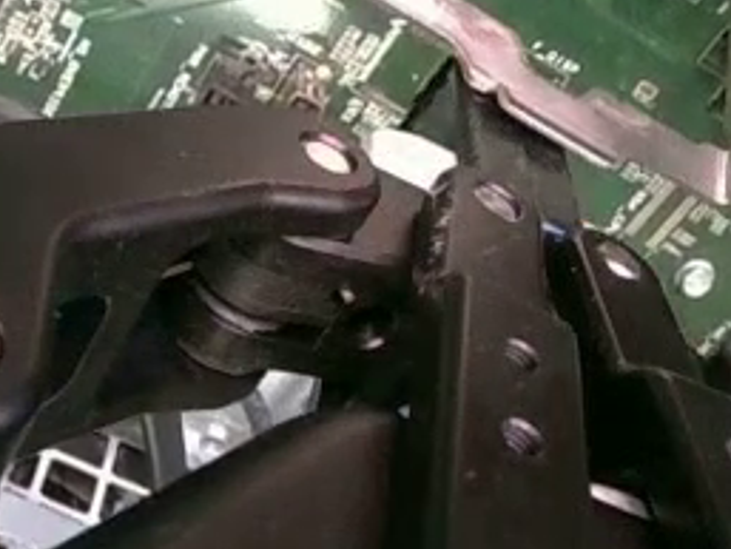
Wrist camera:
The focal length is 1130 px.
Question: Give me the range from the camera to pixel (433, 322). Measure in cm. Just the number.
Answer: 9.7

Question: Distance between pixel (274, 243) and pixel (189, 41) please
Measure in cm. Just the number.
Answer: 10.0

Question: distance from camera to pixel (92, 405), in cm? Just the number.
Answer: 9.8

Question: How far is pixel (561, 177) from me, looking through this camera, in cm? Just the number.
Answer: 14.5

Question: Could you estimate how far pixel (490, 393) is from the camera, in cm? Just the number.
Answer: 8.7

